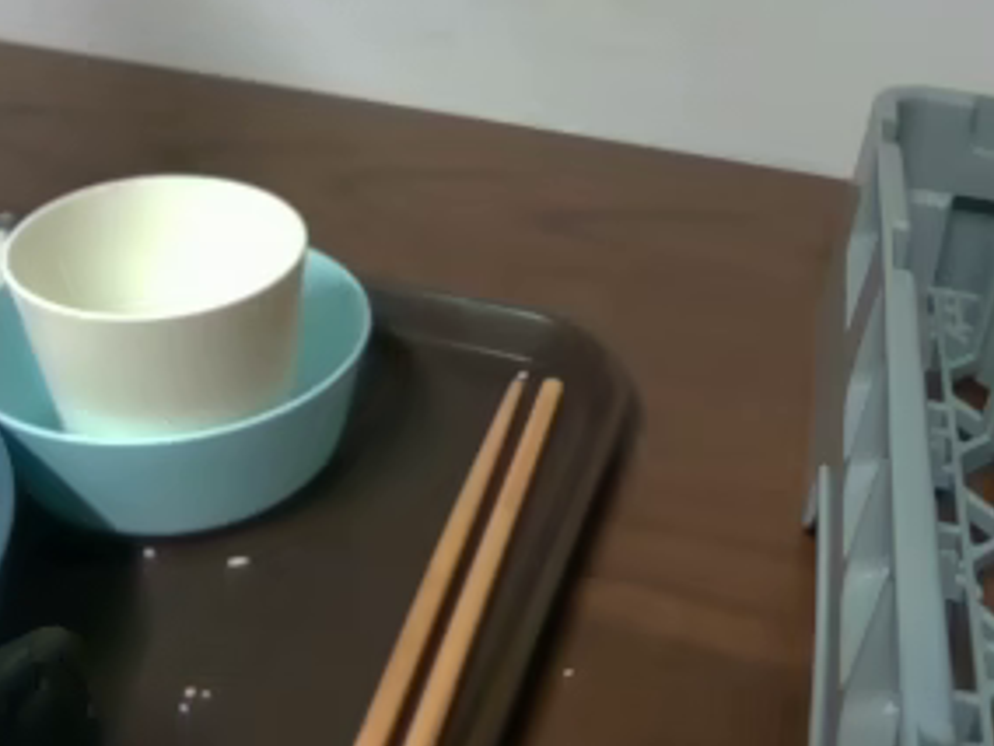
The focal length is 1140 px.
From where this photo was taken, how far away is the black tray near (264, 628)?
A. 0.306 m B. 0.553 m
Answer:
A. 0.306 m
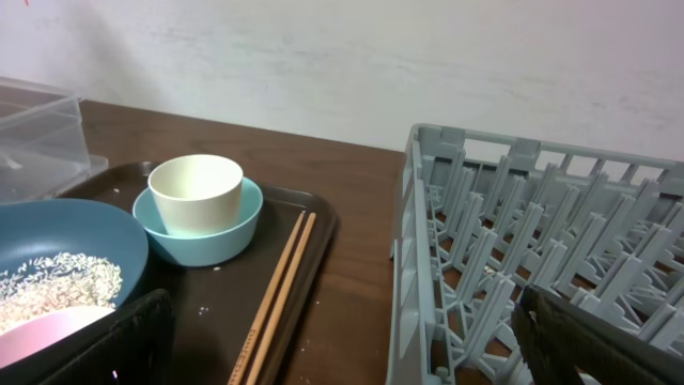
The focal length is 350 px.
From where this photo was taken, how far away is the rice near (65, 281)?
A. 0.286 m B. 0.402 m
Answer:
A. 0.286 m
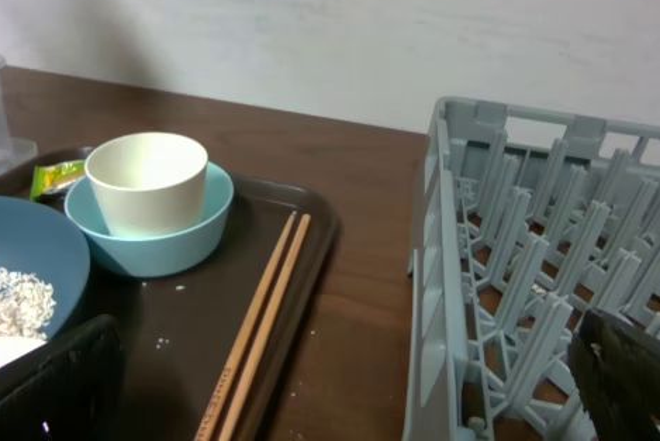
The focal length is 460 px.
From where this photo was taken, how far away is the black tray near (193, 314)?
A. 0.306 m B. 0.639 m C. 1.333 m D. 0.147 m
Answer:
A. 0.306 m
